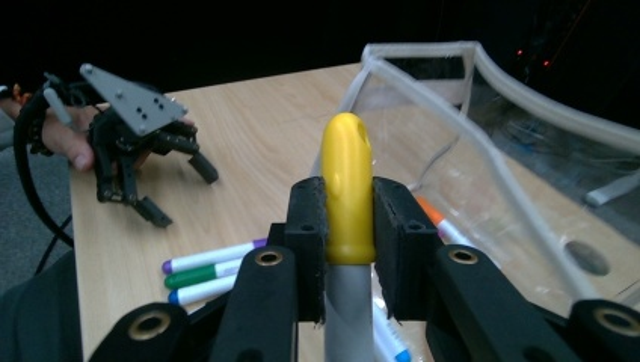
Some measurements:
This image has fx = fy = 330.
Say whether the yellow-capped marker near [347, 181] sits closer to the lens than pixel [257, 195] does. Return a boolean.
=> True
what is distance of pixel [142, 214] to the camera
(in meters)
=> 0.338 meters
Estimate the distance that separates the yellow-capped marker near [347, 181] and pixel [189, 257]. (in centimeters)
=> 27.4 centimeters
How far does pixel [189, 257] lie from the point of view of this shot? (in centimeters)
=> 32.2 centimeters
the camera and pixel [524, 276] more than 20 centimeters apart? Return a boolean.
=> True
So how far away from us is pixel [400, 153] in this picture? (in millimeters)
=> 507 millimeters
